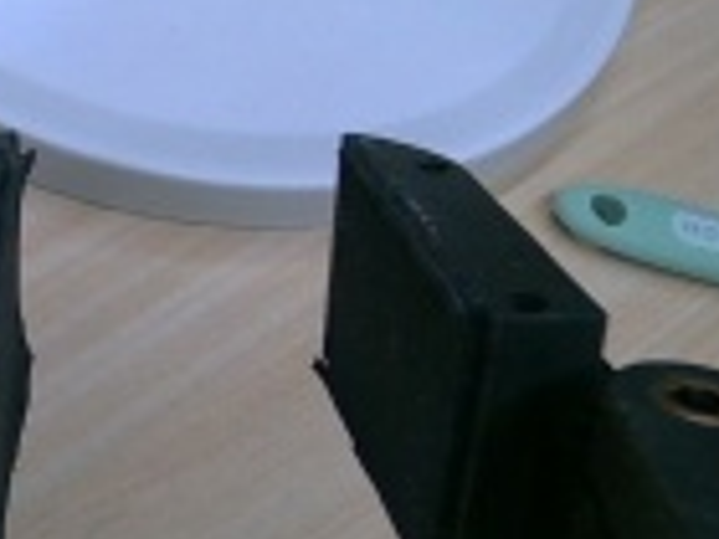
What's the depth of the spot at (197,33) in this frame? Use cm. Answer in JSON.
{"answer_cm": 21}
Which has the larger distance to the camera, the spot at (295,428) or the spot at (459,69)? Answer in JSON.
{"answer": "spot at (459,69)"}
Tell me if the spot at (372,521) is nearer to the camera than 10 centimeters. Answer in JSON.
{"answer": false}
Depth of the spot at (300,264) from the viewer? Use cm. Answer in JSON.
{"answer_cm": 20}
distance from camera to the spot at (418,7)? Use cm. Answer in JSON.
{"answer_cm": 23}
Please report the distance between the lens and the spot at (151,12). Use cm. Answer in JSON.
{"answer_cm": 20}
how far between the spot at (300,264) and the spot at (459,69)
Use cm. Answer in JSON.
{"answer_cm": 5}
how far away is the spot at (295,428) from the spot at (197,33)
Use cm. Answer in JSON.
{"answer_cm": 8}
